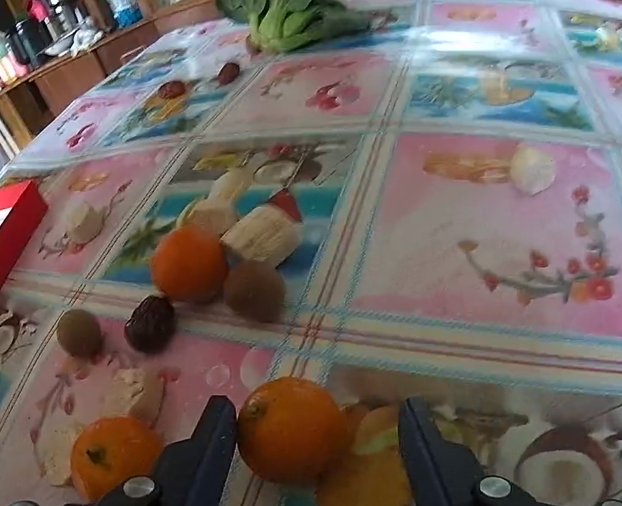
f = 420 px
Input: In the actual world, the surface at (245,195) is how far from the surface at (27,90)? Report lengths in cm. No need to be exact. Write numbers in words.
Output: two hundred twenty centimetres
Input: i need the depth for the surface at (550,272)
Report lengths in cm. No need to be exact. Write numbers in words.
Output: fifteen centimetres
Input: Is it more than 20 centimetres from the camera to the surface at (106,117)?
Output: yes
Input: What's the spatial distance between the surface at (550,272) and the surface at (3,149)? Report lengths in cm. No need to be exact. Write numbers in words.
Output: two hundred forty-eight centimetres
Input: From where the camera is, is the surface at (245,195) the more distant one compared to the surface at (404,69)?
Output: no
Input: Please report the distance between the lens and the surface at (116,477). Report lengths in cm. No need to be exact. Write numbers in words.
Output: ten centimetres
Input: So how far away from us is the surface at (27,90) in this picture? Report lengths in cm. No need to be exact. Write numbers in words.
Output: one hundred sixty-nine centimetres
